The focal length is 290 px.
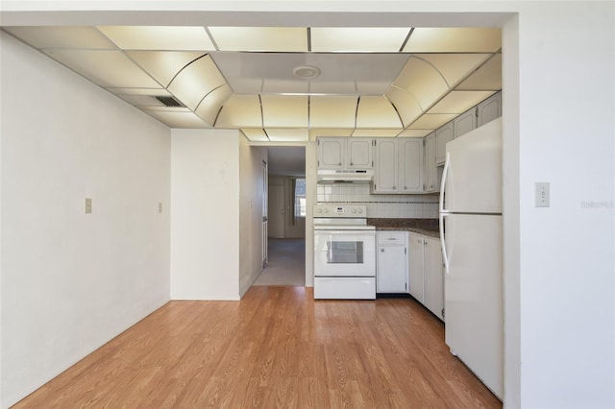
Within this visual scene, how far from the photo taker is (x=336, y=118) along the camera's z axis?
3727 millimetres

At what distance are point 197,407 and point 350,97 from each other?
3.18 meters

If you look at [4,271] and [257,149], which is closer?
[4,271]

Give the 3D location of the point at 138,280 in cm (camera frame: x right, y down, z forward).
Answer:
(-179, 81, 304)

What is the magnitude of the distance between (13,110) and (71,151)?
0.46 metres

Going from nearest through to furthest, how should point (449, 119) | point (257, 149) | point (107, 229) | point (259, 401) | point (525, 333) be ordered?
point (525, 333) → point (259, 401) → point (107, 229) → point (449, 119) → point (257, 149)

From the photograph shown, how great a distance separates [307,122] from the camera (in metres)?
3.78

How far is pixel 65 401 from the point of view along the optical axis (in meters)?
1.78

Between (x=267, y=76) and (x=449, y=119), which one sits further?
(x=449, y=119)

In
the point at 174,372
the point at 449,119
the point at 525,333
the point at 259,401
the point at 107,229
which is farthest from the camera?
the point at 449,119

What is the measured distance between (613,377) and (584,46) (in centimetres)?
173

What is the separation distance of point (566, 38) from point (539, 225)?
3.24 feet

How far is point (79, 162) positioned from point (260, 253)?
3.60 m

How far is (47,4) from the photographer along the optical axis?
1.46 metres

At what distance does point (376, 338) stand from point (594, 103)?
2271 mm

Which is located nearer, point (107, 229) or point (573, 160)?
point (573, 160)

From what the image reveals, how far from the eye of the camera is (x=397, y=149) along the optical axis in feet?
13.6

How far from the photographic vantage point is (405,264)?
12.6 ft

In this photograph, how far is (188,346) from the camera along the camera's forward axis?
2.48 m

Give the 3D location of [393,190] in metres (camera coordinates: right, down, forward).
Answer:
(1.24, -0.20, 4.14)

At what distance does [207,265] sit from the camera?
3736 millimetres

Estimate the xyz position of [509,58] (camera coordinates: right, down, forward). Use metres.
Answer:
(1.09, -0.79, 1.55)

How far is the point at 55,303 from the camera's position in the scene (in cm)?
204
